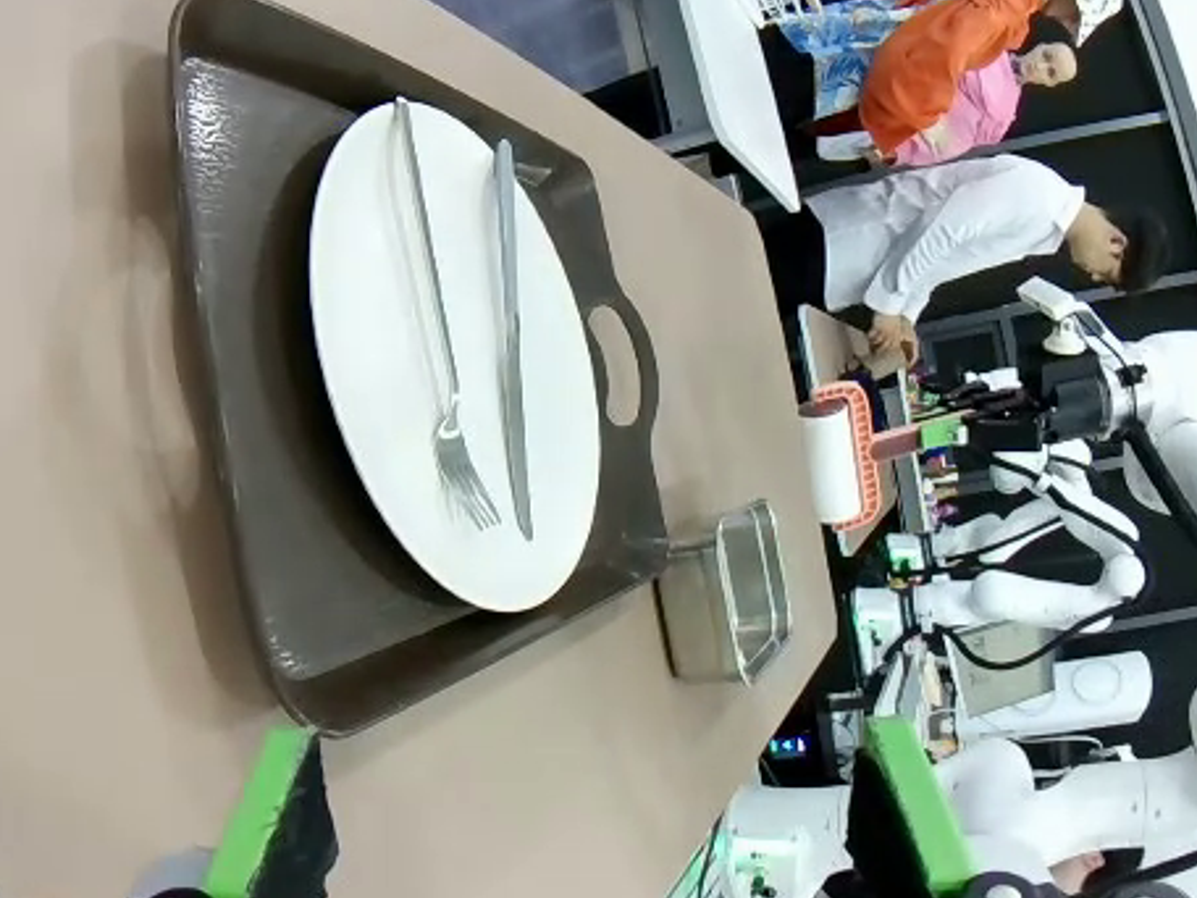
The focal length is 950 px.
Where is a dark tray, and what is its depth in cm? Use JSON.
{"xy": [360, 636], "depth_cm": 37.7}
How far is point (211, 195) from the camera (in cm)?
33.4
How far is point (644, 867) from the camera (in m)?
0.590
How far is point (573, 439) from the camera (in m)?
0.552
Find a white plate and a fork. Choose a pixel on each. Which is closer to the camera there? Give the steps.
White plate: at (374, 321), depth ≈ 39.9 cm
Fork: at (460, 479), depth ≈ 44.6 cm
Depths: 39.9 < 44.6
Answer: white plate
